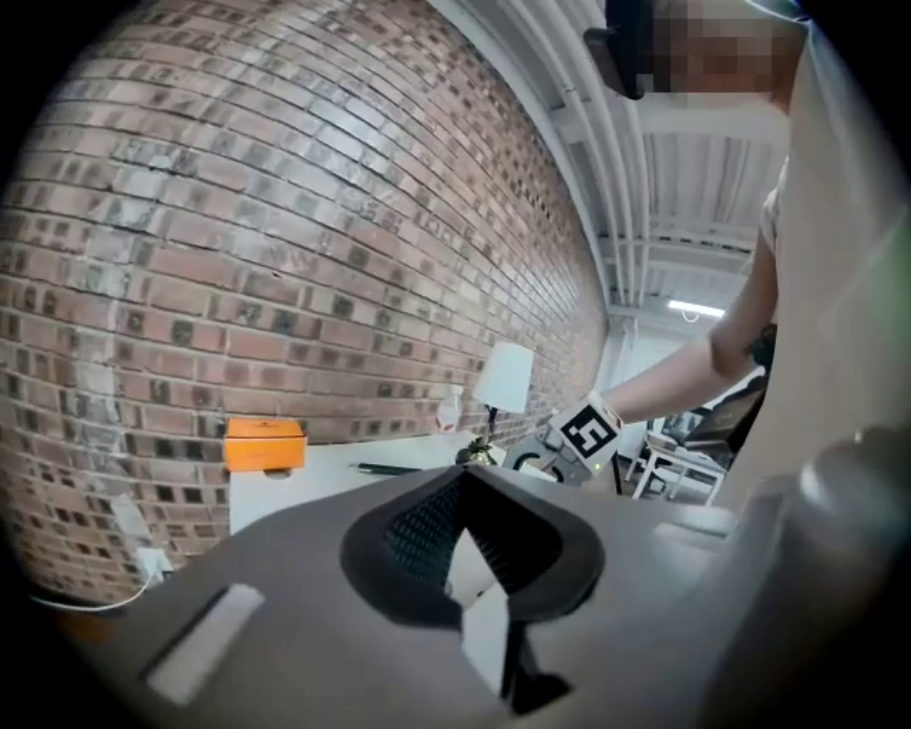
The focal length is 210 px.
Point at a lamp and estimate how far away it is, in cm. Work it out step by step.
Pixel: (504, 380)
Endpoints: (475, 399), (524, 409)
Size in pixels = √((524 − 475)² + (409 − 399)²) = 50 px
Actual size ≈ 13.8 cm
Depth = focal length × actual size ÷ size in pixels = 210 × 13.8 ÷ 50 = 58.0 cm
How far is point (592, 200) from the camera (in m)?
1.78
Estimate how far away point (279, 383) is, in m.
0.38
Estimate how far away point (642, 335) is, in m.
3.26
